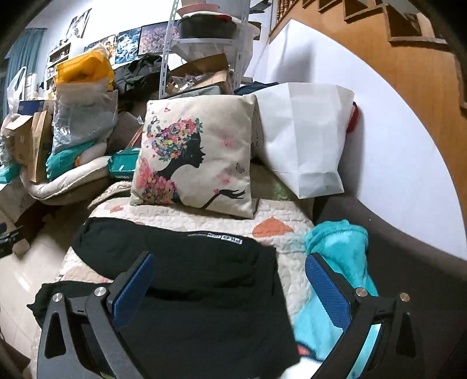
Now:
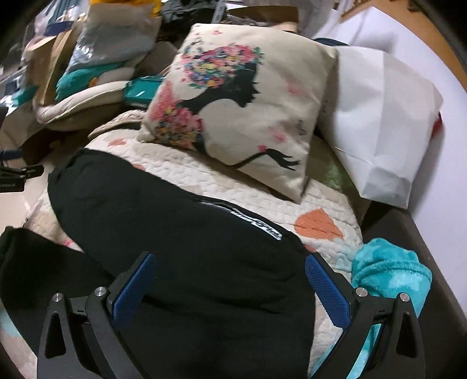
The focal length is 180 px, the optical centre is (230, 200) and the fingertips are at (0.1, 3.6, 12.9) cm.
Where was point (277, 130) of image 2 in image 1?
[223, 176]
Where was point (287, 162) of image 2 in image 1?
[235, 194]
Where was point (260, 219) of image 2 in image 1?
[226, 235]
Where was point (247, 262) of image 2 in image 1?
[224, 260]
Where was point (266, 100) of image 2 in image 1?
[211, 157]
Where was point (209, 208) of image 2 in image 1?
[193, 237]
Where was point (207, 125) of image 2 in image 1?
[178, 185]
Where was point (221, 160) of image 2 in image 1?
[193, 206]
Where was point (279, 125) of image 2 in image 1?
[223, 172]
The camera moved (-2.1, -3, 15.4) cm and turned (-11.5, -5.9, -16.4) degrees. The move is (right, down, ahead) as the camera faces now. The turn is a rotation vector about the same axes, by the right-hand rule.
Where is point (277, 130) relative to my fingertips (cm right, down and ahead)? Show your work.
Match in image 1: (223, 176)
Lens distortion: too large to triangulate
Estimated depth ≈ 28.2 cm
Right of the camera ≈ 8.0 cm
Down from the camera ≈ -12.0 cm
Offset = (right, down, depth) − fingertips = (8.0, -12.0, 28.2) − (0.1, 3.6, 12.9) = (7.9, -15.6, 15.3) cm
Would the fingertips close on that exact spot? no
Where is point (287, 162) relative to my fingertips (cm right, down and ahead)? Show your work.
Match in image 1: (235, 194)
Lens distortion: too large to triangulate
Estimated depth ≈ 29.7 cm
Right of the camera ≈ 9.8 cm
Down from the camera ≈ -6.7 cm
Offset = (right, down, depth) − fingertips = (9.8, -6.7, 29.7) − (0.1, 3.6, 12.9) = (9.7, -10.3, 16.8) cm
Would the fingertips close on that exact spot? no
